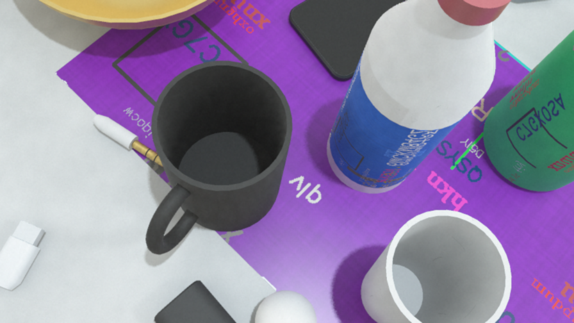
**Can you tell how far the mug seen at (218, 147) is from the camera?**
0.418 m

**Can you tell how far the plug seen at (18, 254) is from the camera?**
0.374 m

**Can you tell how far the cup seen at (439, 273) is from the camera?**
0.367 m

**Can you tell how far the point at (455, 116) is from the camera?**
0.290 m

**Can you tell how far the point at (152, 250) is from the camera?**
0.332 m

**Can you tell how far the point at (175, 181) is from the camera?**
0.319 m

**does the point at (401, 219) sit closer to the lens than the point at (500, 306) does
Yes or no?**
no

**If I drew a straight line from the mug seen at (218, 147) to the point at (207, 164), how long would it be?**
0.015 m

